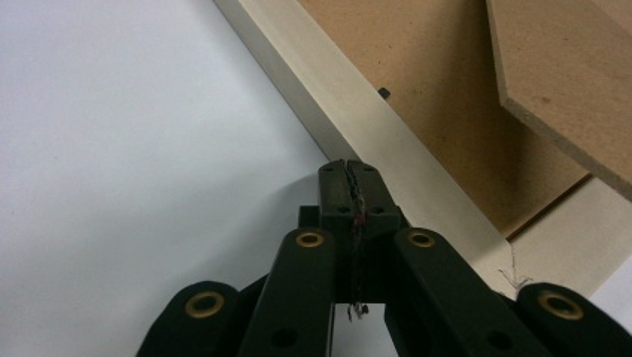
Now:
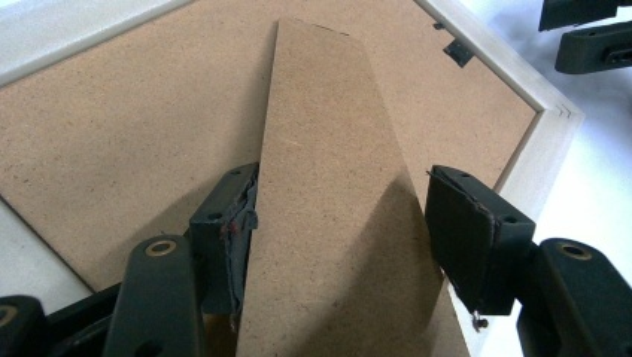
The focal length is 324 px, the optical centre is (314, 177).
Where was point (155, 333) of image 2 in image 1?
on the gripper
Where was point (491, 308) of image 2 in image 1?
on the gripper
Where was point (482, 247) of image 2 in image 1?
on the gripper
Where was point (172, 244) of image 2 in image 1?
on the gripper
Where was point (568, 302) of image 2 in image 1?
on the gripper
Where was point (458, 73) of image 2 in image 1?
out of view
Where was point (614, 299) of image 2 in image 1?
on the gripper
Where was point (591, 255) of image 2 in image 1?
on the gripper
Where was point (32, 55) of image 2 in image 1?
out of view
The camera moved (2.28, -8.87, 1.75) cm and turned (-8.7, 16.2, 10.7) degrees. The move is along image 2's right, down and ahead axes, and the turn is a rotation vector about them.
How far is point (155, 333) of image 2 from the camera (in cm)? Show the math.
Same point in image 1: it moves with the camera, so can't triangulate
Estimated depth ≈ 4.7 cm
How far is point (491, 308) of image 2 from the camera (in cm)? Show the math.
Same point in image 1: it moves with the camera, so can't triangulate
Estimated depth ≈ 7.3 cm
